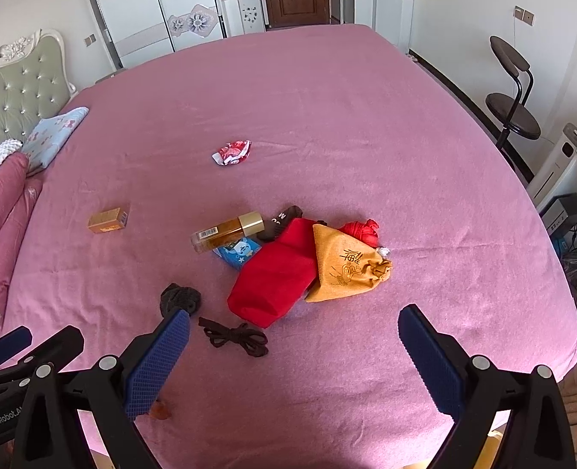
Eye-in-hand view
Find the distance between point x=265, y=193 and the camera. In centimetres, please.
=> 52.9 centimetres.
How far back from the lens is point x=284, y=182 (centimetres)?
=> 53.9 centimetres.
Which has the lower depth value, point x=74, y=161 or point x=453, y=89?
=> Point x=74, y=161.
Pick the nearer of point x=472, y=75 and point x=267, y=26.
=> Point x=472, y=75.
depth from camera for point x=426, y=286
In centimetres, please.
=> 38.4 centimetres.
